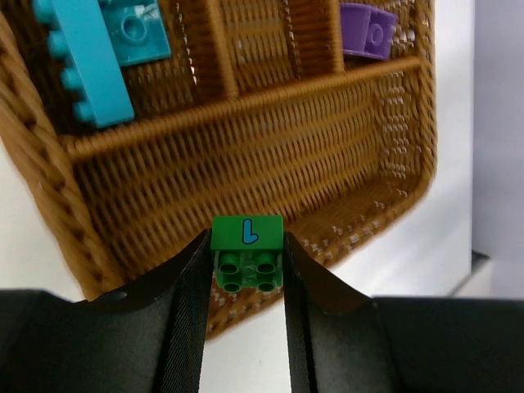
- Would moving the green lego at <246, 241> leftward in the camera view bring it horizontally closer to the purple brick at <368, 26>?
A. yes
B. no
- B
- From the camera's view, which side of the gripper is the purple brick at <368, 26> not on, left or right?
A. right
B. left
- B
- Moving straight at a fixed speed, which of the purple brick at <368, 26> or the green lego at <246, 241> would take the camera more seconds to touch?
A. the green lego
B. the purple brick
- B
